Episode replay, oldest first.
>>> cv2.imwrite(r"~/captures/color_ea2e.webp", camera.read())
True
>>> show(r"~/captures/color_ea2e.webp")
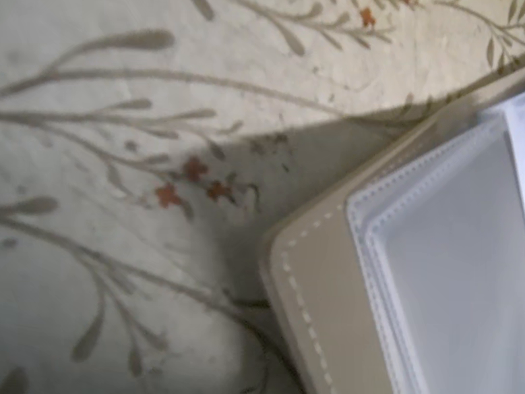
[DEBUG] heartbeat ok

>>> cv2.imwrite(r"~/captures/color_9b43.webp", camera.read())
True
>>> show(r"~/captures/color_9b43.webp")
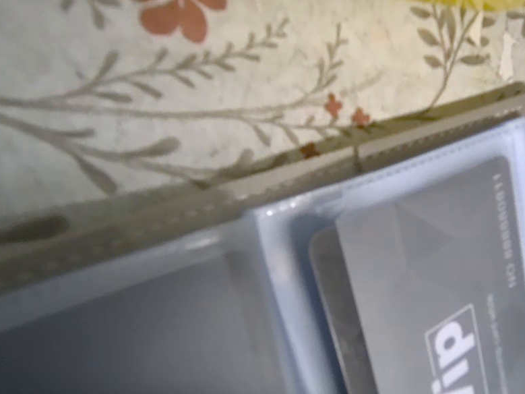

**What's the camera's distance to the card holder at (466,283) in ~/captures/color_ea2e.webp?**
Approximately 3.8 inches

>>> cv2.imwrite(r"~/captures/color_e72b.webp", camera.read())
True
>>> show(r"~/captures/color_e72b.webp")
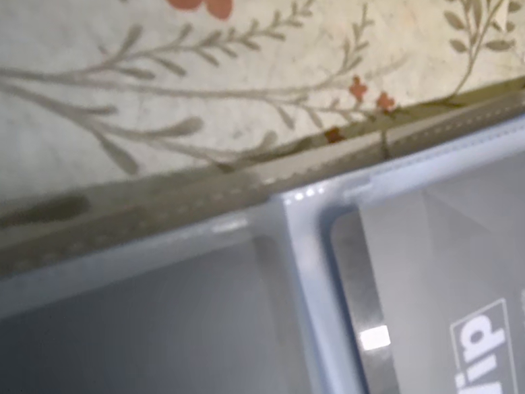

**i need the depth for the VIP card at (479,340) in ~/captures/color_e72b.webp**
Approximately 3.4 inches

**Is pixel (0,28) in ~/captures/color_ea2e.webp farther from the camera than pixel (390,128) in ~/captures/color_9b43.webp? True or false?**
False

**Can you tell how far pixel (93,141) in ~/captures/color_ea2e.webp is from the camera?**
Approximately 3.2 inches

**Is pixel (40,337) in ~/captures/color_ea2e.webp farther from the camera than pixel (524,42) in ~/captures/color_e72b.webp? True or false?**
False

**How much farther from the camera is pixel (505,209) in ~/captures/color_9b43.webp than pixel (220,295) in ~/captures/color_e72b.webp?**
1.0 inches

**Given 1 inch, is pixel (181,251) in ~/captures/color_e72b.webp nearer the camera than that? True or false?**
False

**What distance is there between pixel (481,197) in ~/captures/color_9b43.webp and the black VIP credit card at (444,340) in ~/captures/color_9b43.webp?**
Approximately 1.2 inches

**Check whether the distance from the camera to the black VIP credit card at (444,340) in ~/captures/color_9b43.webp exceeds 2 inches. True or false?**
True

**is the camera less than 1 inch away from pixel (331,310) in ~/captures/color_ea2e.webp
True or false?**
False

